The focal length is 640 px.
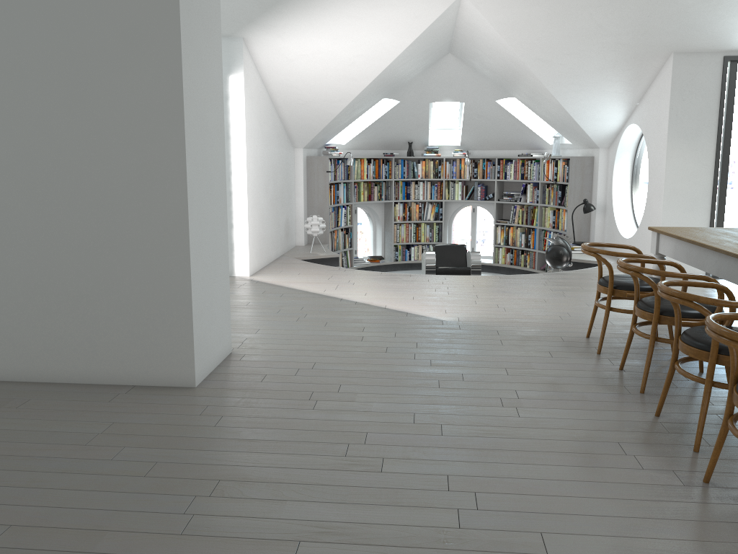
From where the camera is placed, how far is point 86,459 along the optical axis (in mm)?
2853

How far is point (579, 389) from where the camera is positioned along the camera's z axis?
12.2 ft

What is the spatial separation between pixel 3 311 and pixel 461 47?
6.58 m

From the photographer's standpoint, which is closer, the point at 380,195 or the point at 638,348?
the point at 638,348

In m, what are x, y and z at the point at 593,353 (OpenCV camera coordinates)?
(1.55, 0.66, 4.42)

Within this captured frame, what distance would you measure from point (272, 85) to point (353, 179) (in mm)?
3193

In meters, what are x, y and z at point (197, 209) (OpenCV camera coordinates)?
(-1.00, -0.28, 3.73)

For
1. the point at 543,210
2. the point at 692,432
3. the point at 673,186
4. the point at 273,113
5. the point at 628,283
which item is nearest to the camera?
the point at 692,432

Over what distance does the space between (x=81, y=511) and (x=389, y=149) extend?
9.71m

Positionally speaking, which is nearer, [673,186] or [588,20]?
[588,20]

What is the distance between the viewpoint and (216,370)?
13.3 feet

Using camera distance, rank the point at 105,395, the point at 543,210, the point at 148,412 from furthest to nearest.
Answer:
the point at 543,210 > the point at 105,395 > the point at 148,412

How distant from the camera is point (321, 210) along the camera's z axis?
9985mm

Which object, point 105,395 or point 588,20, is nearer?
point 105,395

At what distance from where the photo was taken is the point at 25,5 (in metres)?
3.49

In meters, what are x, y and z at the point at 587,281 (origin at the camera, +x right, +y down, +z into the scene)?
(2.39, 0.26, 6.98)

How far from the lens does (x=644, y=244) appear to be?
25.0ft

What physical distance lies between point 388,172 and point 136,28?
8056mm

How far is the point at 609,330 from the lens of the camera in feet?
16.4

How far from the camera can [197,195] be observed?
372 centimetres

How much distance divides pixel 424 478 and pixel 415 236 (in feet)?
29.7

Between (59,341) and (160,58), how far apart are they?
1753 mm

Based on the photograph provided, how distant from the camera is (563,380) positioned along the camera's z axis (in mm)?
3869
